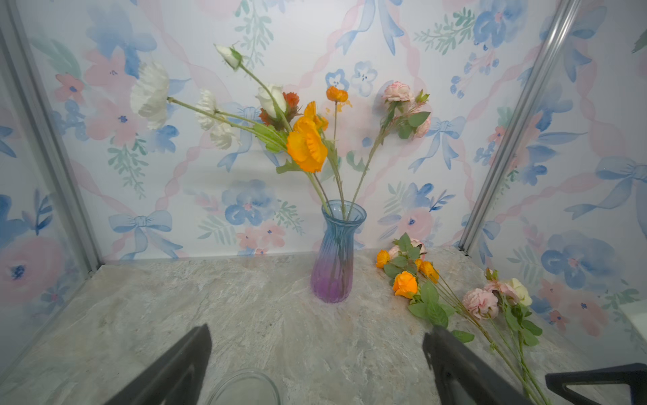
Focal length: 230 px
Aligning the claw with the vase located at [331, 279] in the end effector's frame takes 0.04 metres to the right and 0.29 metres down.
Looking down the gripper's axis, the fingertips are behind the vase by 0.34 metres.
